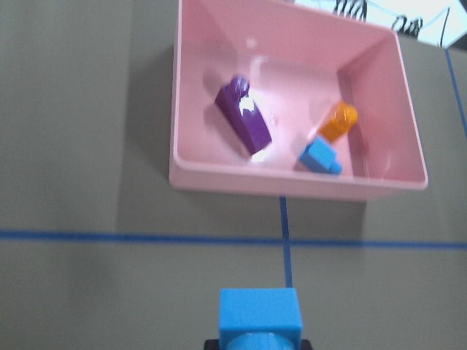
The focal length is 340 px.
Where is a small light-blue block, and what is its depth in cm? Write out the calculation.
Location: (249, 310)
Edge pixels: (219, 319), (300, 319)
Size in the image = 300 - 219 = 81 px
Physical size: about 3.3 cm
Depth = focal length * physical size / size in the image = 340 * 3.3 / 81 = 13.9 cm
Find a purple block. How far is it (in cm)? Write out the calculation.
Location: (238, 107)
Edge pixels: (226, 84), (267, 144)
Size in the image = sqrt((267 - 226)^2 + (144 - 84)^2) = 73 px
Physical size: about 9.7 cm
Depth = focal length * physical size / size in the image = 340 * 9.7 / 73 = 45.2 cm
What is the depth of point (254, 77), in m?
0.516
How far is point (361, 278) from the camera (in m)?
0.474
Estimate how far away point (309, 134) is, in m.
0.517
